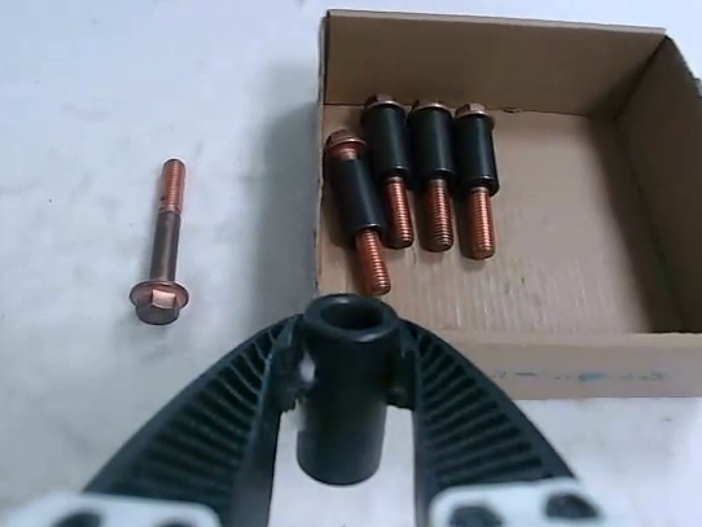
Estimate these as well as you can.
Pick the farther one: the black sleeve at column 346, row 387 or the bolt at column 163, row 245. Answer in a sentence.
Comparing the black sleeve at column 346, row 387 with the bolt at column 163, row 245, the object at greater depth is the bolt.

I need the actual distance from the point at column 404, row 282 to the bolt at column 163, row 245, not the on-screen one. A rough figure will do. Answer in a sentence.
The estimated distance from the bolt at column 163, row 245 to the point at column 404, row 282 is 94 millimetres.

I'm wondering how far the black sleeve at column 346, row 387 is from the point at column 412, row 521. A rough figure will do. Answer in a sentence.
The distance of the point at column 412, row 521 from the black sleeve at column 346, row 387 is about 90 millimetres.

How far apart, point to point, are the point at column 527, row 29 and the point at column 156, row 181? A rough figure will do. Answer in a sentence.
The Euclidean distance from the point at column 527, row 29 to the point at column 156, row 181 measures 170 millimetres.

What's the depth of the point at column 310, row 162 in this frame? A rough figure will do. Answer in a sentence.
From the viewpoint of this photo, the point at column 310, row 162 is 262 millimetres away.

